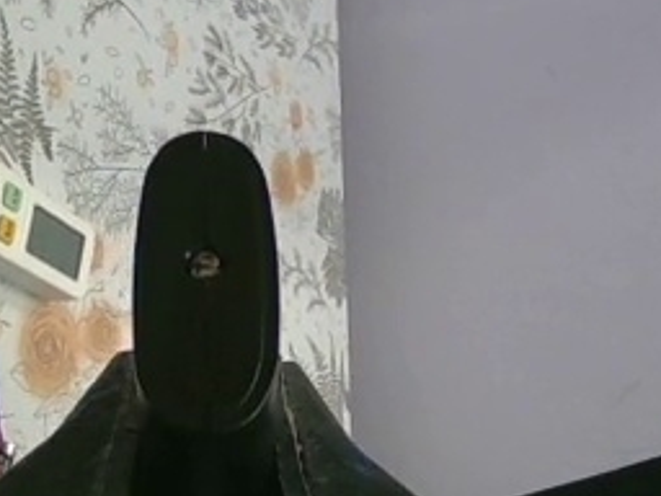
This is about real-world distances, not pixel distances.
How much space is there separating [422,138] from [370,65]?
7.7 centimetres

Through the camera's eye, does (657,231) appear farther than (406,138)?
No

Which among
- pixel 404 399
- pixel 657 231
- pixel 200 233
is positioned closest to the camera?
pixel 200 233

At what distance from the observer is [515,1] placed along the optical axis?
0.81 meters

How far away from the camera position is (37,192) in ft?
1.34

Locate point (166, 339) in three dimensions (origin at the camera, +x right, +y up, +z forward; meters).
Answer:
(-0.017, -0.009, 0.102)

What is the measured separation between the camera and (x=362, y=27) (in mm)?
852

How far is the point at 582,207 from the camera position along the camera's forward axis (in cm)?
77.8

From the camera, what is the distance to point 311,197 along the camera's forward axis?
72.8 centimetres

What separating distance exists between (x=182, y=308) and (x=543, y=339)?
0.70 m

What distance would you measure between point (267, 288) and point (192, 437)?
17mm

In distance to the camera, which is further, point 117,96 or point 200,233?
point 117,96

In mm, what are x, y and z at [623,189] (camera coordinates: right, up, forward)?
(212, 42, 768)

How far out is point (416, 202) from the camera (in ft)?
2.70

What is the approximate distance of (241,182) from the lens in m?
0.11

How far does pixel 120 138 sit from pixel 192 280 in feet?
1.36

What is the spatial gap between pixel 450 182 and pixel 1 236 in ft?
1.59

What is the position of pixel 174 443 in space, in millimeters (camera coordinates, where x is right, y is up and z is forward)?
(-16, -20, 101)

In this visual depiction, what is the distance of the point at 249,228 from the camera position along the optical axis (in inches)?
4.15

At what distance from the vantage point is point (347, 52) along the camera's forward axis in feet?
2.80

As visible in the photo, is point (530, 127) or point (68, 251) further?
point (530, 127)

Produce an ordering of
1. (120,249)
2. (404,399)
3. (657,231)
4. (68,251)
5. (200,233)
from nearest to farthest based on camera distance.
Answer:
(200,233)
(68,251)
(120,249)
(657,231)
(404,399)
